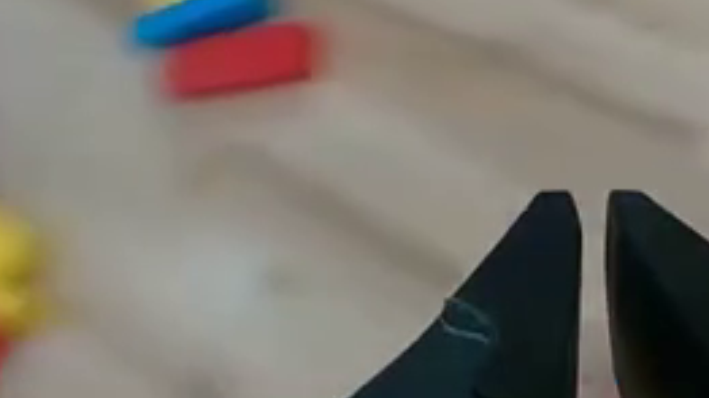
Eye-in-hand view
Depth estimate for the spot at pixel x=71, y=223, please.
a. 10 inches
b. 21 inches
b.

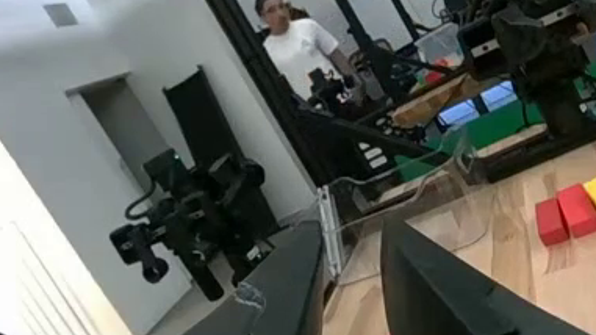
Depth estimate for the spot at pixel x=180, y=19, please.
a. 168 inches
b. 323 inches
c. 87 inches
a.

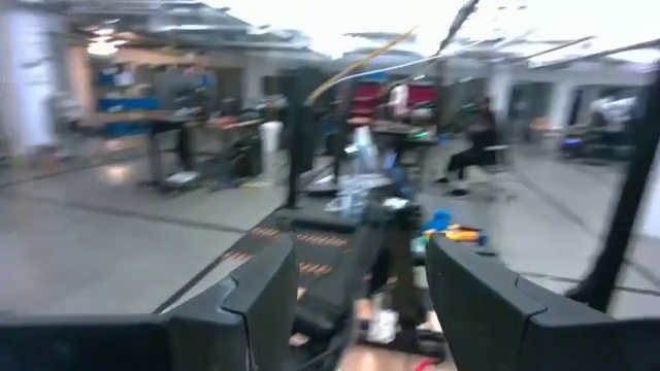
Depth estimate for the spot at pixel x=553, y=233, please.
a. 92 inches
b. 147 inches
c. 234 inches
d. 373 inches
b.

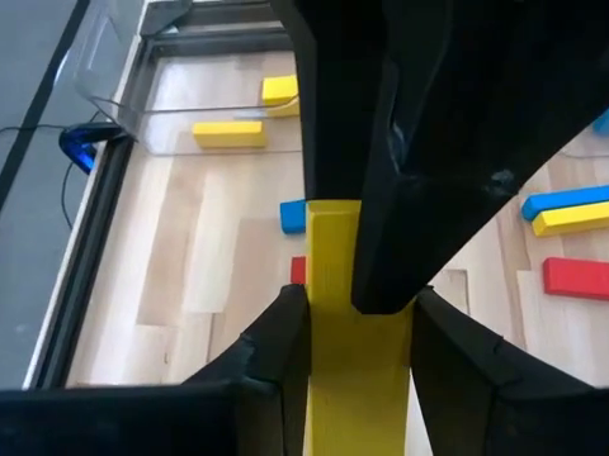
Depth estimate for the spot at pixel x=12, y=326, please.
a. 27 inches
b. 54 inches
b.

